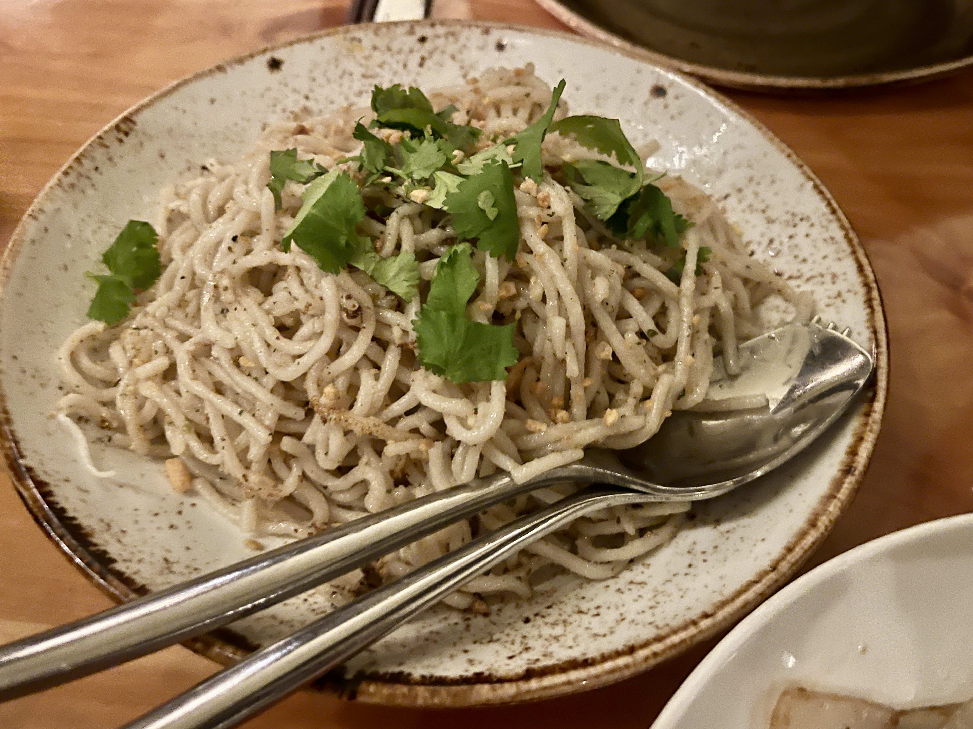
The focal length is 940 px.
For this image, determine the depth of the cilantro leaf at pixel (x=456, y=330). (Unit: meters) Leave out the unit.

0.277

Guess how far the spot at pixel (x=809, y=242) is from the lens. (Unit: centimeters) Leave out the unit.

34.5

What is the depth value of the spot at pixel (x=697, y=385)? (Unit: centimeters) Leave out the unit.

30.5

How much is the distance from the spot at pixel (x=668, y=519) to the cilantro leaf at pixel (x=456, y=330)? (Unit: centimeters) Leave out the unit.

9.3

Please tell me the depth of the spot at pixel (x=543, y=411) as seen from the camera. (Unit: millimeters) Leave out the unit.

302

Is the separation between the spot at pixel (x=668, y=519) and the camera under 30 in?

Yep.

